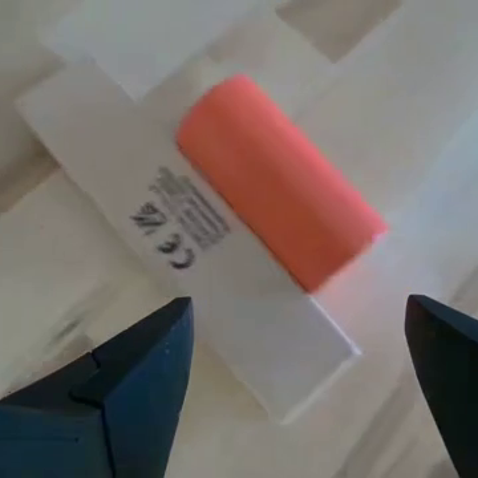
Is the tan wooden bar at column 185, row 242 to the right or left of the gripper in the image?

left

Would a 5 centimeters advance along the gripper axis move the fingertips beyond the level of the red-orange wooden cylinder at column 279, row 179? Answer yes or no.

yes

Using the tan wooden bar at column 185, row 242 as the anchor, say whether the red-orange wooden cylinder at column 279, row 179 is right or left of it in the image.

right

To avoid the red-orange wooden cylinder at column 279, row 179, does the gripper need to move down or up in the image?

down

